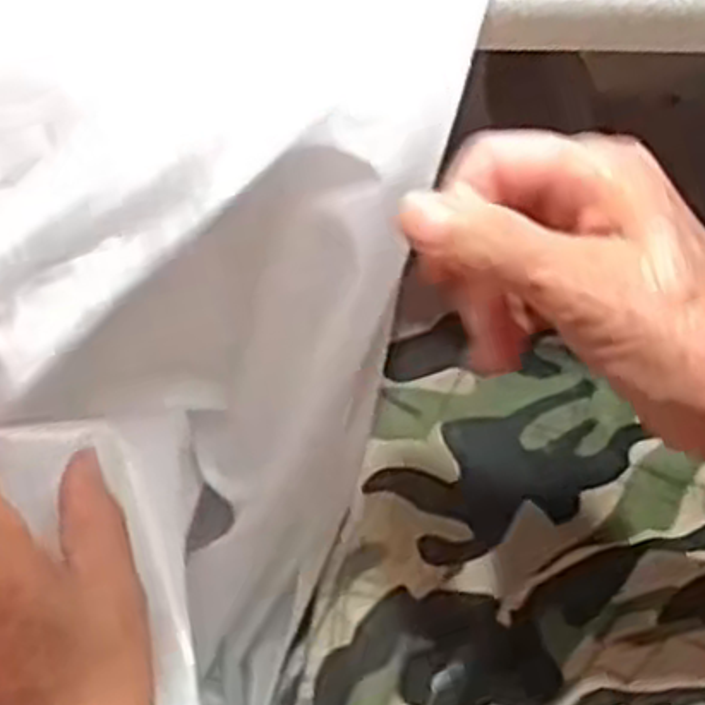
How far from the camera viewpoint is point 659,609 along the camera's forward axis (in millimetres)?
417

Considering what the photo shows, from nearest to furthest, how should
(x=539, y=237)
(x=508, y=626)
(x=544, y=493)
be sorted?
1. (x=539, y=237)
2. (x=508, y=626)
3. (x=544, y=493)

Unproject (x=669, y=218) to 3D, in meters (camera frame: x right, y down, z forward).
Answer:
(0.087, -0.036, 0.315)

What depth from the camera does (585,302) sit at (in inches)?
12.21

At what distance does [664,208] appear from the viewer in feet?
1.039

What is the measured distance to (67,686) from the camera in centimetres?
33.4

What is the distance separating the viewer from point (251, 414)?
441mm

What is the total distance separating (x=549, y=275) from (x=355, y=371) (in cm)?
9.6

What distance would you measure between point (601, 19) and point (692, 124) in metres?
0.585

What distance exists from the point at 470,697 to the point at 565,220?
188mm

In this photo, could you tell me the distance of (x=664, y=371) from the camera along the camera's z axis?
30.7cm

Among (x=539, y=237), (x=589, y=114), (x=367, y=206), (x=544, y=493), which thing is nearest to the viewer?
(x=539, y=237)

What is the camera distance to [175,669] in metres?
0.391

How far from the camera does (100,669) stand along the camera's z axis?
0.341 meters

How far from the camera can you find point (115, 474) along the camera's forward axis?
414mm

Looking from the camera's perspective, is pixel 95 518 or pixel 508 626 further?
pixel 508 626

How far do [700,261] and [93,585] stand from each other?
0.637 feet

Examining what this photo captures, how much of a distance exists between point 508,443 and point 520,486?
20 mm

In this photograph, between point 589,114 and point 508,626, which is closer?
point 508,626

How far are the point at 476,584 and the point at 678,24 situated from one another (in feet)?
0.780

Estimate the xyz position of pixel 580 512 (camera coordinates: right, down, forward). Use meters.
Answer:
(0.095, 0.065, 0.497)

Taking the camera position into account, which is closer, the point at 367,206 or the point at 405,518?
the point at 367,206

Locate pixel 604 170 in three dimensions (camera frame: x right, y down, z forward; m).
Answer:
(0.070, -0.050, 0.321)
